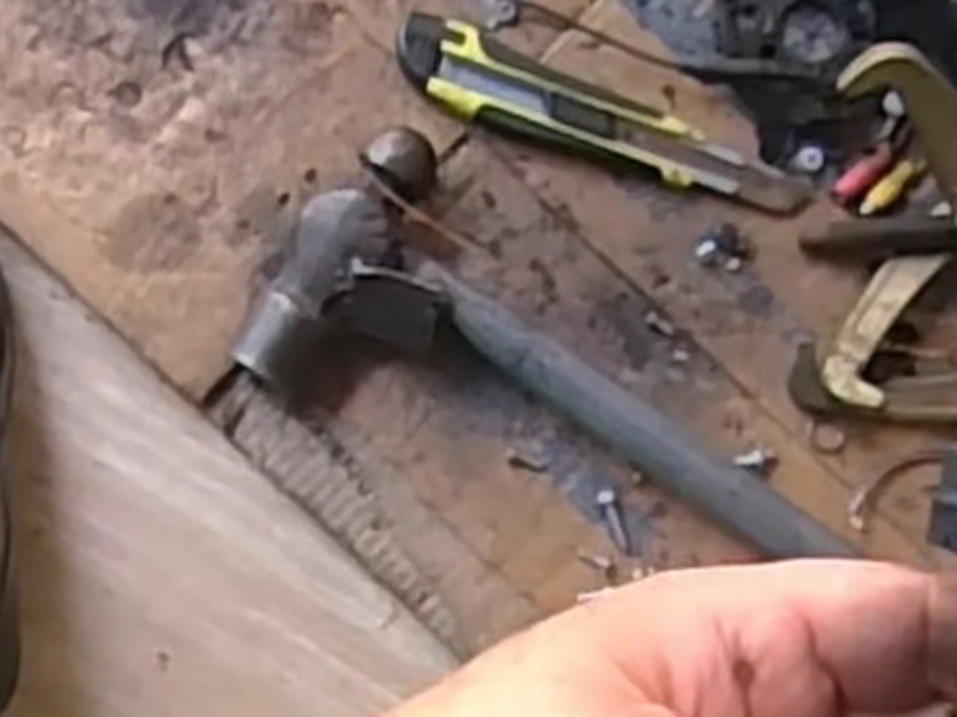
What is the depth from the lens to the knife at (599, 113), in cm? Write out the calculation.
Edge pixels: (397, 32), (795, 213)
Physical size across the line of sight ≈ 19.5 cm
Size in the image = √((795 − 397)² + (213 − 32)²) = 437 px
Focal length ≈ 1550 px
Distance from the camera = focal length × physical size / size in the image = 1550 × 19.5 / 437 = 69.2 cm
